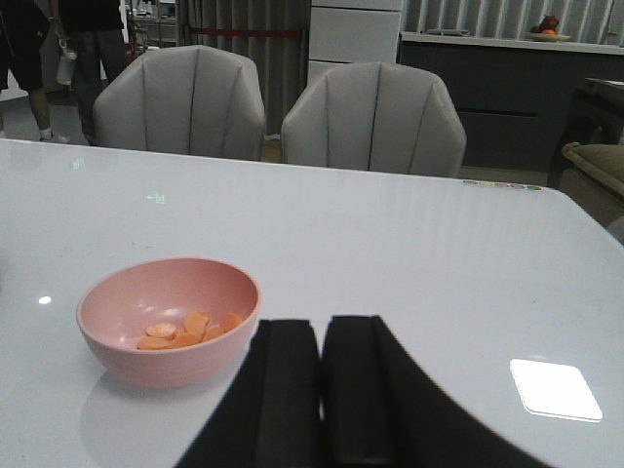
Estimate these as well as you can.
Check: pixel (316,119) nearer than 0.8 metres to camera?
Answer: No.
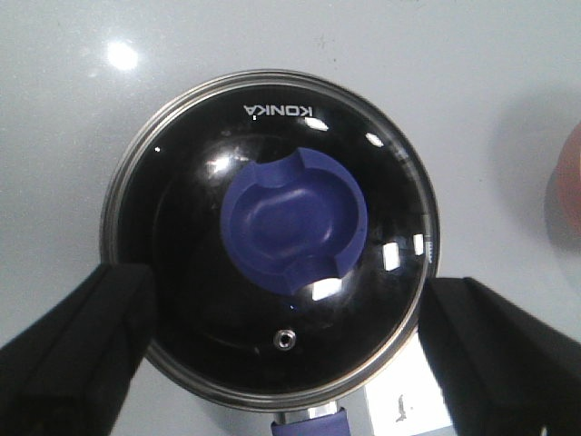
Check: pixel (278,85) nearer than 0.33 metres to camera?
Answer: Yes.
